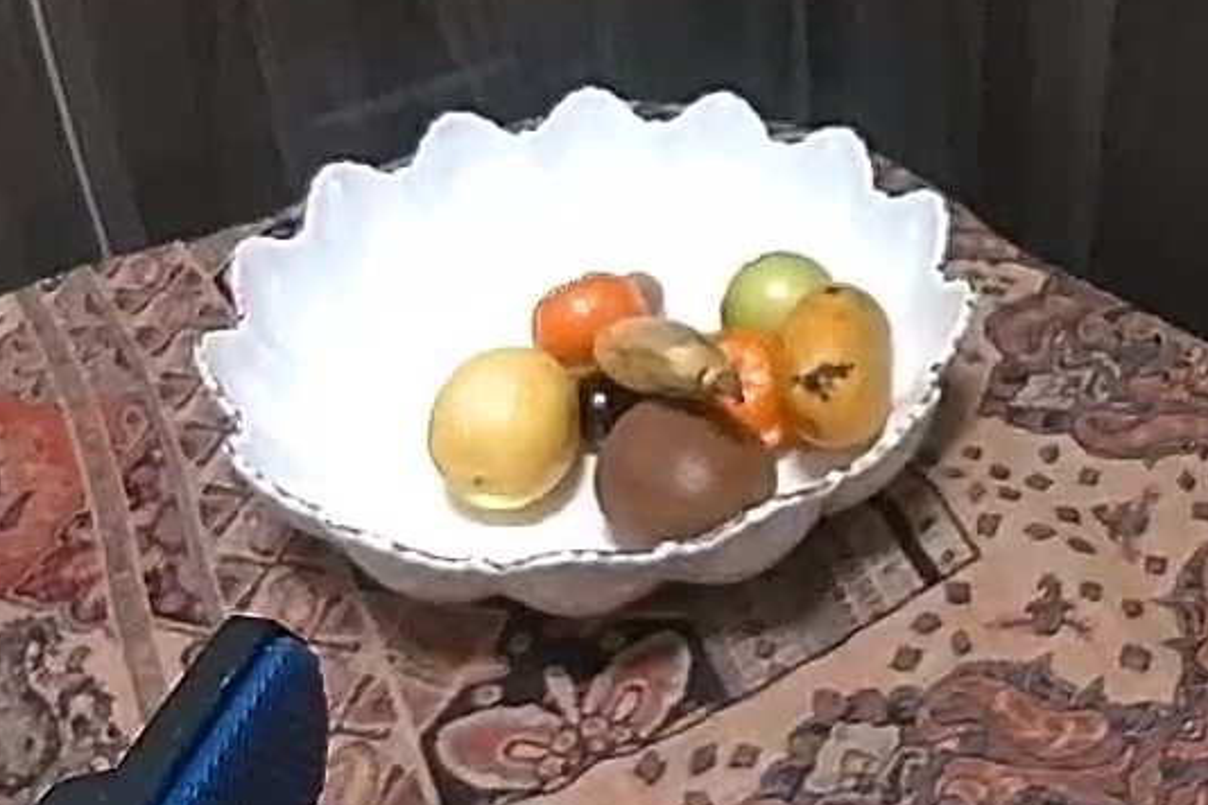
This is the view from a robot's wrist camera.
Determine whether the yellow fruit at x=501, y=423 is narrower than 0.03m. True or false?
False
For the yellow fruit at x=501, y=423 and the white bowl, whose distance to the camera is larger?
The white bowl
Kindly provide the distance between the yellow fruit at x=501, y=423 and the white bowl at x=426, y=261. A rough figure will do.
0.14m
